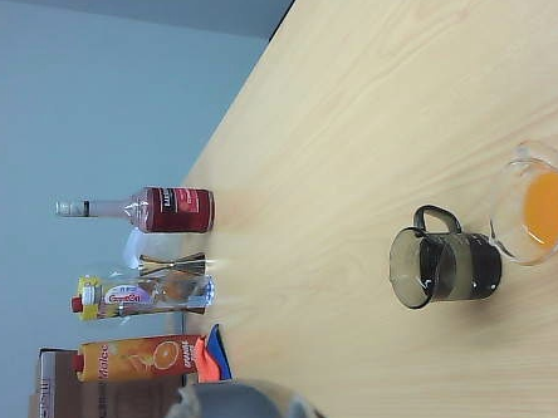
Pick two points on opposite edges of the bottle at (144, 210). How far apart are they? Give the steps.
Actual span ~ 29.2 cm
Opposite edges: (55, 210), (214, 210)
Apparent span = 214 - 55 = 159 px
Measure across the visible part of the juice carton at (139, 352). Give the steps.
Actual span ~ 7.8 cm
Opposite edges: (138, 338), (141, 378)
Apparent span = sqrt((141 - 138)**2 + (378 - 338)**2) = 40 px
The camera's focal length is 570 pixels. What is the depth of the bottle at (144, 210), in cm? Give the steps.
Depth = focal length * actual span / apparent span = 570 * 29.2 / 159 = 104.7 cm
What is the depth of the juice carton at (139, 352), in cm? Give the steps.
Depth = focal length * actual span / apparent span = 570 * 7.8 / 40 = 111.2 cm
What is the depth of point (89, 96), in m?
2.471
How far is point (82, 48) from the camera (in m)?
2.533
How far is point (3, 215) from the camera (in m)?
2.165
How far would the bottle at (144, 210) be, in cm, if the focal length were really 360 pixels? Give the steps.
Depth = focal length * actual span / apparent span = 360 * 29.2 / 159 = 66.1 cm
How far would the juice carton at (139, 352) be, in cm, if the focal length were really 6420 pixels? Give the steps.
Depth = focal length * actual span / apparent span = 6420 * 7.8 / 40 = 1251.9 cm
